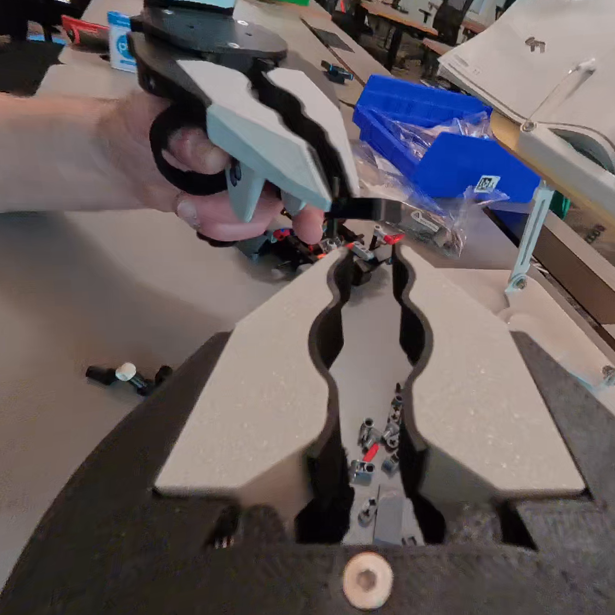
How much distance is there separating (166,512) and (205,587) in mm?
15

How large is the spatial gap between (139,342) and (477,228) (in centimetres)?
46.0

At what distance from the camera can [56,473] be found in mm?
243

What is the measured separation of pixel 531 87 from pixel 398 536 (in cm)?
39.0

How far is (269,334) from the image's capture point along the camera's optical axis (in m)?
0.10

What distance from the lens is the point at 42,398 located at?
0.892 feet

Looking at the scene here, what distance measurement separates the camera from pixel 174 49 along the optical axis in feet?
0.68

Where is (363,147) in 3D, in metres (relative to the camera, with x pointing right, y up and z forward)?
(0.094, 0.251, 0.638)

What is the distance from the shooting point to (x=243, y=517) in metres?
0.06

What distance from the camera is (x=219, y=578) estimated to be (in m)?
0.05

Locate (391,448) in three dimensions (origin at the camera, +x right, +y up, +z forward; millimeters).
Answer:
(60, -94, 282)

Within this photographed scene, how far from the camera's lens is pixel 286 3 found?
64.95 inches

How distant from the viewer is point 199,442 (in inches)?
2.92

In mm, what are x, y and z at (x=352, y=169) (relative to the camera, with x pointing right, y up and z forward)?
(20, 57, 170)

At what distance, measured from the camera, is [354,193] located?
6.47 inches
